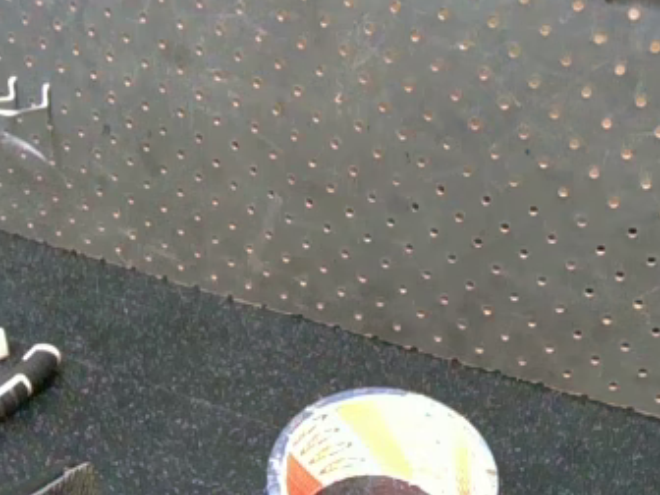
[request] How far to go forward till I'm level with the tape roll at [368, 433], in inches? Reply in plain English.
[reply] The forward distance from the fingertips along the gripper's axis to the tape roll at [368, 433] is 5.9 in.
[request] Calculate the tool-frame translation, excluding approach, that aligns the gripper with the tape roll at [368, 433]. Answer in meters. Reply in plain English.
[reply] To line the gripper up with the tape roll at [368, 433] in its own frame, it should move 0.016 m left and 0.128 m down.
